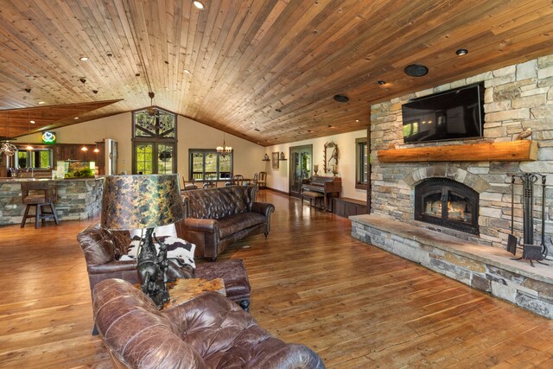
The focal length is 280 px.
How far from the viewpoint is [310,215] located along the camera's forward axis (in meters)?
7.58

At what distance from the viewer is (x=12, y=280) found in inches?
134

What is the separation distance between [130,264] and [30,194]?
6.38 metres

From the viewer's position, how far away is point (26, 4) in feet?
11.5

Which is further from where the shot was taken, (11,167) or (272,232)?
(11,167)

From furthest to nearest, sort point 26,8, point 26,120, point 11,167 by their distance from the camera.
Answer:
point 11,167, point 26,120, point 26,8

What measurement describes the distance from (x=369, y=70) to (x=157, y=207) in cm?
378

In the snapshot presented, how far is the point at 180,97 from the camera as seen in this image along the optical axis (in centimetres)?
945

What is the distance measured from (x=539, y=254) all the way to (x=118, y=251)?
4.11 m

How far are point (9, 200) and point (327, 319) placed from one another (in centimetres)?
752

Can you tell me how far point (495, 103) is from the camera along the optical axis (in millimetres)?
3373

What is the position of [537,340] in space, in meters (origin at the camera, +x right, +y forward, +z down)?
(2.09, 2.25, 1.25)

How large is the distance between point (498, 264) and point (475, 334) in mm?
977

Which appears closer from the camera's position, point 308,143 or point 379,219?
point 379,219

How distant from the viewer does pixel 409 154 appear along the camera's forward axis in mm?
4410

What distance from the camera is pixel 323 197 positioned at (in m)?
8.34

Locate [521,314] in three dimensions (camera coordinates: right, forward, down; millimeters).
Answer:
(2291, 2641, 1220)

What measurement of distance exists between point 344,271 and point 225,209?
2517 mm

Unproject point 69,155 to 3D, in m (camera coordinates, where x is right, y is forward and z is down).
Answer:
(-8.43, 11.50, -1.20)

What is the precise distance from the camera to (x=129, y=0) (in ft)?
12.3

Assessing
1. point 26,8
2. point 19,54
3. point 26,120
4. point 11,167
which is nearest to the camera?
point 26,8

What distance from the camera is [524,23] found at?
8.61 feet
